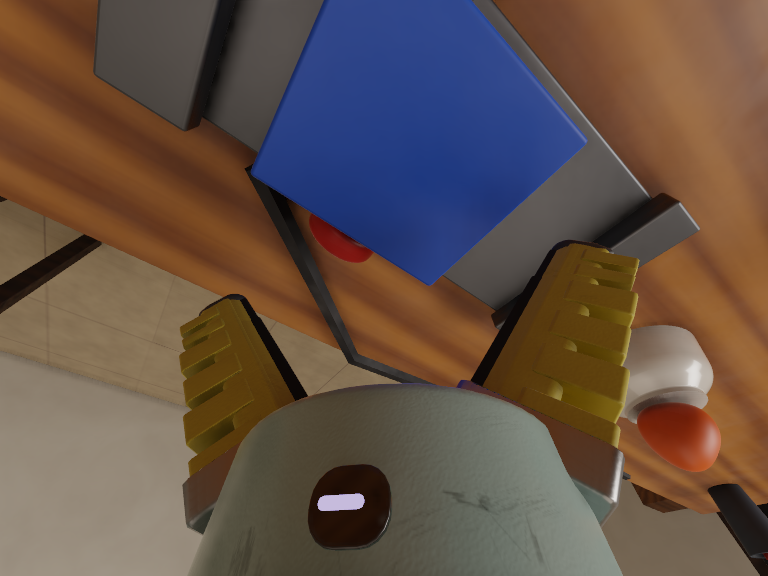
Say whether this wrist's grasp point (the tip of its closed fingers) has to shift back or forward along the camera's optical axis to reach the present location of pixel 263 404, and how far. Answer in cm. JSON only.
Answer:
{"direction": "back", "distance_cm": 5.0}

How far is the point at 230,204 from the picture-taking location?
0.199 meters

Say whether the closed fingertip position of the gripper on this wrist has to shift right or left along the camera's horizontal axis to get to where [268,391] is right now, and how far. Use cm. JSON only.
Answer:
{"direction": "left", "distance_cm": 3.3}

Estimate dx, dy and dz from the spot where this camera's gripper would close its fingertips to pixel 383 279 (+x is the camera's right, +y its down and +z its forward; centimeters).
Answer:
(-0.5, -1.2, 12.0)

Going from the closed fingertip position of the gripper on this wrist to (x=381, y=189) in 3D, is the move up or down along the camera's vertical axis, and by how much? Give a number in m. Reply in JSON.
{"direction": "up", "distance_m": 0.046}

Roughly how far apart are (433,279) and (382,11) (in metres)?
0.105

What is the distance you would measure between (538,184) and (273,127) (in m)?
0.107

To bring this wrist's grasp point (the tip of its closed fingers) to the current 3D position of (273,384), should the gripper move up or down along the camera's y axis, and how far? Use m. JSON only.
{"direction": "down", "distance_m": 0.020}

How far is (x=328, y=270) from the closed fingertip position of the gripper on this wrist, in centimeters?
12.6

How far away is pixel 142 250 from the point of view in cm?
22.5

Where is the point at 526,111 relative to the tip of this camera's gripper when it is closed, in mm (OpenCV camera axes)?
(46, -67, -15)

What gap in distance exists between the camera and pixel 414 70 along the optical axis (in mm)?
97

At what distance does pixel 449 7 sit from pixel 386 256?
9.1 cm

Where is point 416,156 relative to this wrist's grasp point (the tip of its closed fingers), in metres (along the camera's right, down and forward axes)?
(0.009, -0.056, -0.004)

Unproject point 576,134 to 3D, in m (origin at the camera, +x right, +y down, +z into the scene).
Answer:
(0.071, -0.057, 0.108)

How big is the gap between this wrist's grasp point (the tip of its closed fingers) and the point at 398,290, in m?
0.127

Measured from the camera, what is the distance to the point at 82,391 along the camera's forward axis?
5.502ft

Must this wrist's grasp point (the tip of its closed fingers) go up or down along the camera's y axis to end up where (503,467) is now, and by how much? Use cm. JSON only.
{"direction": "down", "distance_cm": 1.8}

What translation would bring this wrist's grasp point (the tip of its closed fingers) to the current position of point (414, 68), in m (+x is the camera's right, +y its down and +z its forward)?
(0.006, -0.077, -0.022)

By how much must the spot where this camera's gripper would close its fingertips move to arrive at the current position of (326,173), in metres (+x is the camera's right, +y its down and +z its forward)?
(-0.028, -0.051, 0.000)
